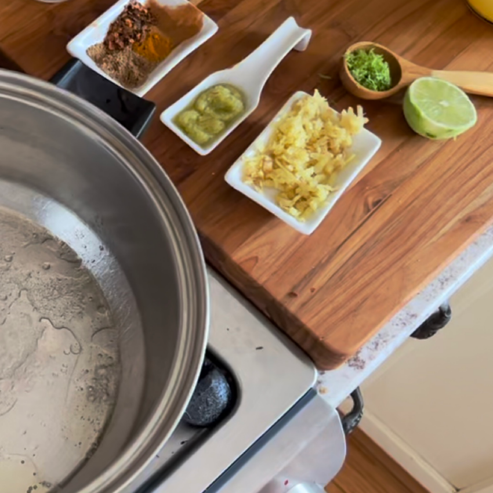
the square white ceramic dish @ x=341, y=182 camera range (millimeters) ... 679
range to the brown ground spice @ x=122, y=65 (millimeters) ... 705
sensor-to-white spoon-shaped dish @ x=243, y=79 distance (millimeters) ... 709
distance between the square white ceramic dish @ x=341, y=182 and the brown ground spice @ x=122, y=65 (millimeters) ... 180
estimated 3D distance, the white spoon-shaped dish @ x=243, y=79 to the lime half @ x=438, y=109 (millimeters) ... 143
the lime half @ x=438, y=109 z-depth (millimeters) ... 706
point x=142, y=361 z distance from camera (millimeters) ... 655
